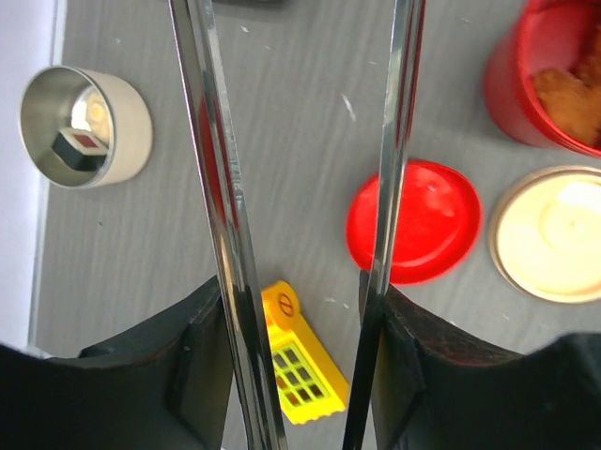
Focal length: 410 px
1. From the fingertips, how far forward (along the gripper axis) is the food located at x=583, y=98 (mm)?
154 mm
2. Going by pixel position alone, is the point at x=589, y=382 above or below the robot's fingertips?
below
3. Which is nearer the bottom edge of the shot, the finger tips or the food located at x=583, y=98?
the finger tips
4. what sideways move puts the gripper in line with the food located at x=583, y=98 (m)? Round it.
0.19 m to the right
